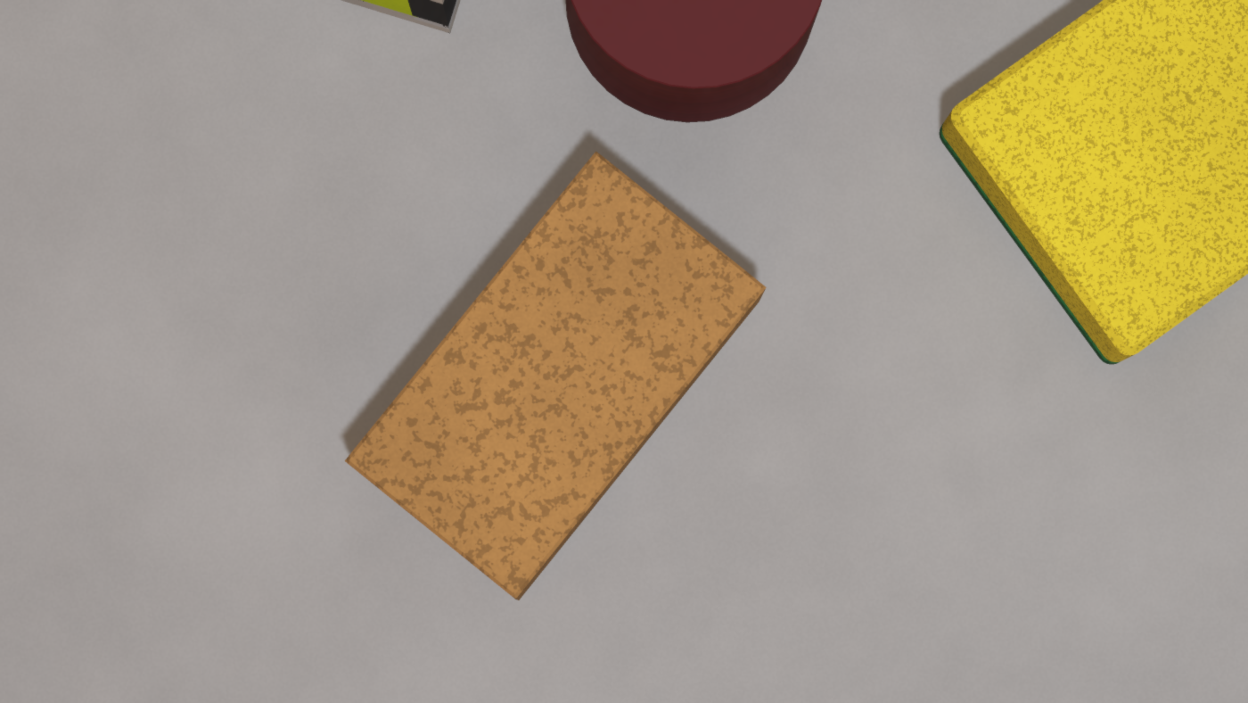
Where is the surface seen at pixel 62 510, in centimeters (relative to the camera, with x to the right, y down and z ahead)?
(-13.6, 3.8, 80.6)

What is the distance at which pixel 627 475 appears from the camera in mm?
808

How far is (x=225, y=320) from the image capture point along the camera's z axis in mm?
810

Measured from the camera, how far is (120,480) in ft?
2.65

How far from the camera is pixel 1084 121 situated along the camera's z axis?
785mm

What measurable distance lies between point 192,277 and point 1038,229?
0.671 feet

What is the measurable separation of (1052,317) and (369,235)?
0.550 feet

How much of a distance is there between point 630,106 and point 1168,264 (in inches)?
5.35

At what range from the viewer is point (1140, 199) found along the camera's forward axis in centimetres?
78.3

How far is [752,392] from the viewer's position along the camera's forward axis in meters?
0.81

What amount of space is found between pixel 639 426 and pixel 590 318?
2.8 cm

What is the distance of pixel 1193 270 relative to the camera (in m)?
0.78

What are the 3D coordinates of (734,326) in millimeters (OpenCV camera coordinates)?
(26, -6, 775)

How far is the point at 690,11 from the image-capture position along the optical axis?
0.76 metres

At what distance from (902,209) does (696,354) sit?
0.07m

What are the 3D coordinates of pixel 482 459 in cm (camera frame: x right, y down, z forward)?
(-3.3, 2.5, 77.1)

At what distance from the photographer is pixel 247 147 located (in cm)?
81.3

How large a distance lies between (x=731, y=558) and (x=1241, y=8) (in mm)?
179
